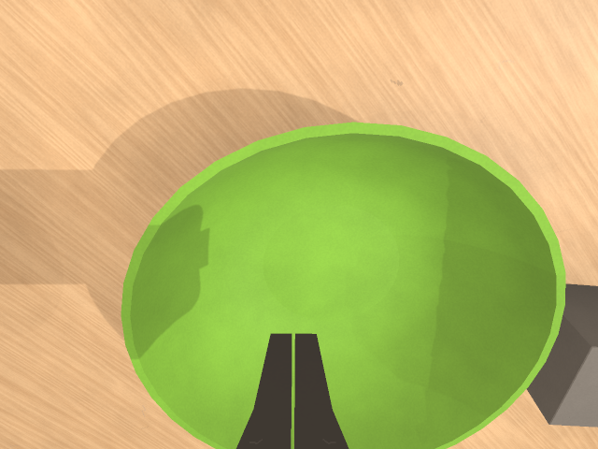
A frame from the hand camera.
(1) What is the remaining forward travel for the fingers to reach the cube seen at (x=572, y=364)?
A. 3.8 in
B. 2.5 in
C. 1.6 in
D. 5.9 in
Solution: C. 1.6 in
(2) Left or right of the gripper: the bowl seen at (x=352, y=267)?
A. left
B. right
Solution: B. right
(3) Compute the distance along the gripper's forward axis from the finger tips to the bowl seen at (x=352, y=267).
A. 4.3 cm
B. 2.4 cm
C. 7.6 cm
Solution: C. 7.6 cm
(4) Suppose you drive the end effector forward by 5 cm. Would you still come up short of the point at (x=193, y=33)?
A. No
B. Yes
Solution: B. Yes
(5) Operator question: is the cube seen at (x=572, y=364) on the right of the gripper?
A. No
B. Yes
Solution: B. Yes
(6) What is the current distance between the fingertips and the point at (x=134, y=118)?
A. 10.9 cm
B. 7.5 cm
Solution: A. 10.9 cm
